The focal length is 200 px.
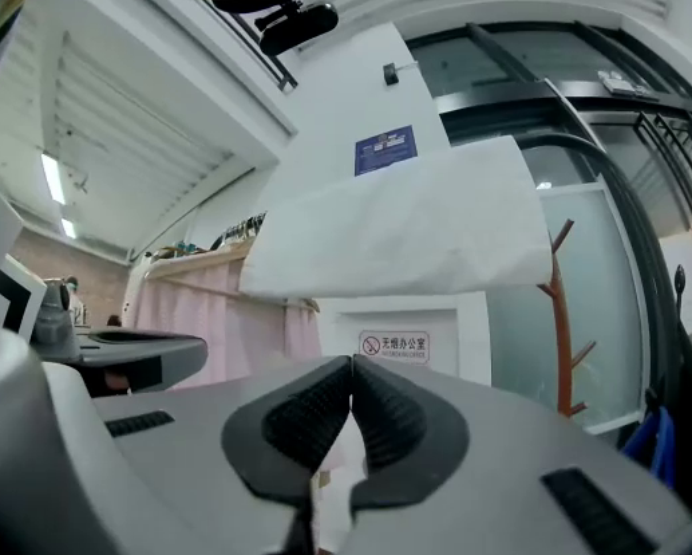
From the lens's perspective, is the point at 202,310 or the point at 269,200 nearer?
the point at 202,310

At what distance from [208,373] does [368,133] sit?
46.99 inches

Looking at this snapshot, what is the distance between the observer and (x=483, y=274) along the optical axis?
0.22 meters

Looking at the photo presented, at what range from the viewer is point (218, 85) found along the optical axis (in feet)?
2.65

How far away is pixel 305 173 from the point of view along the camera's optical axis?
1104 mm

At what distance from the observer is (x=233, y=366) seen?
35.7 cm

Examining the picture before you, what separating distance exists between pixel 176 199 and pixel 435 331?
10.913 ft

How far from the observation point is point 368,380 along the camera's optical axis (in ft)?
0.31

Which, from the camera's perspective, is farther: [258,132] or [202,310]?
[258,132]

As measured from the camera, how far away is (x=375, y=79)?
1.06 meters

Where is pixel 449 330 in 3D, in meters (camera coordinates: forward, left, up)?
(0.607, -0.329, -0.175)

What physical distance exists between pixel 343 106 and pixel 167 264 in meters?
1.47

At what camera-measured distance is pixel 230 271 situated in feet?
1.28

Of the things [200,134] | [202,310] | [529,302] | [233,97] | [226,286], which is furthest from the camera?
[200,134]

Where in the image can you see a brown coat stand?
(565, 313)

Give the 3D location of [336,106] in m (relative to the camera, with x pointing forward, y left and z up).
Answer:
(1.170, 0.075, 1.226)

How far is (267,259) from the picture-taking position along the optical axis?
15.21 inches

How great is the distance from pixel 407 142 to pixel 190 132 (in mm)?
1801
